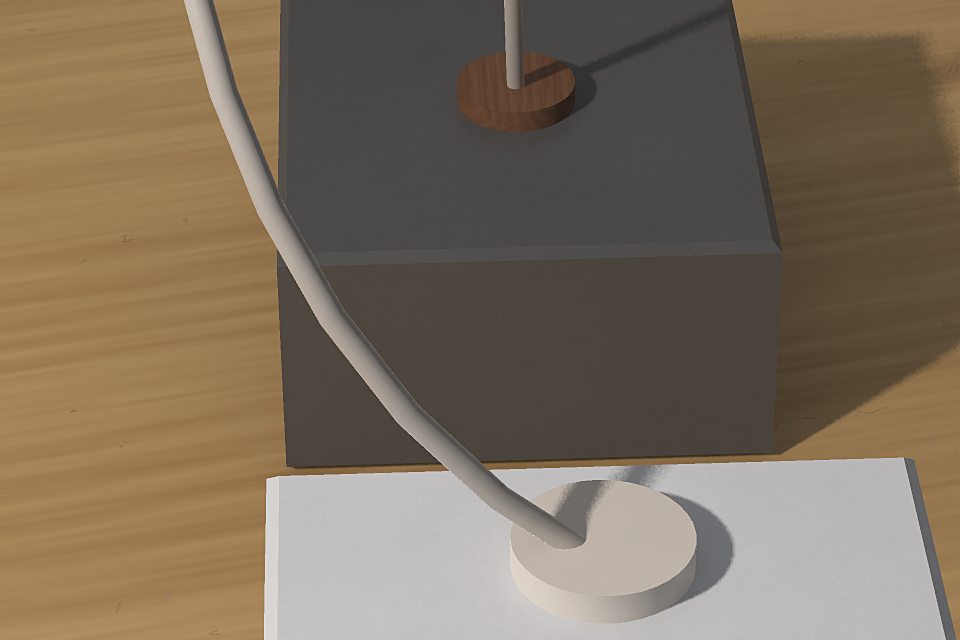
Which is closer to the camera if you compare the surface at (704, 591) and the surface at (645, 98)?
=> The surface at (704, 591).
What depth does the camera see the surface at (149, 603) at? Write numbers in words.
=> Seventy centimetres.
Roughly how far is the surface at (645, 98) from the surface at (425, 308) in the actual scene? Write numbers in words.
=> Eight centimetres.
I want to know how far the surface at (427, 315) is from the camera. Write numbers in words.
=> Seventy-one centimetres.
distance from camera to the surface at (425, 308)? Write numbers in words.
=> Seventy-one centimetres.
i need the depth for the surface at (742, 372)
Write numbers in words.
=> Seventy-three centimetres.
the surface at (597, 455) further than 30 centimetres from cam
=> Yes.
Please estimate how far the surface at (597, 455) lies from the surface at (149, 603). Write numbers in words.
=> Ten centimetres.
